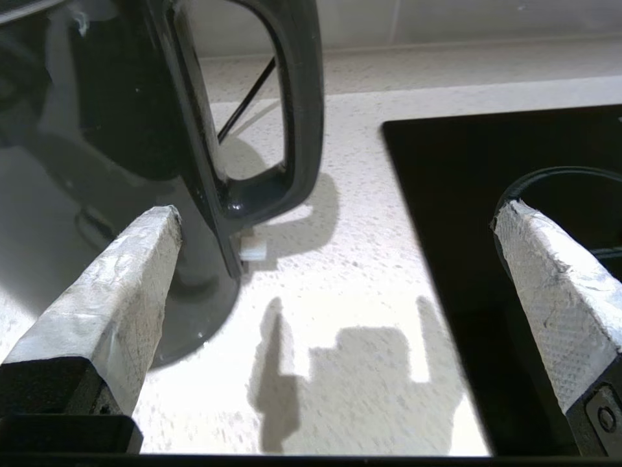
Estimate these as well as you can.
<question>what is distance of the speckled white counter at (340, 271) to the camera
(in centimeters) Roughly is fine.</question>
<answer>I'd estimate 33 centimeters.</answer>
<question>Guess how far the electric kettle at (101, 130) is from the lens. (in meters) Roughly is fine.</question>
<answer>About 0.14 meters from the camera.</answer>
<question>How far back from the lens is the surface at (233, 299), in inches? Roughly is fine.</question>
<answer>About 12 inches from the camera.</answer>
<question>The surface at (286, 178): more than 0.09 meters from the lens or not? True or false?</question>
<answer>true</answer>
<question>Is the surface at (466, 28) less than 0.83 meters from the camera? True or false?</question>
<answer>true</answer>
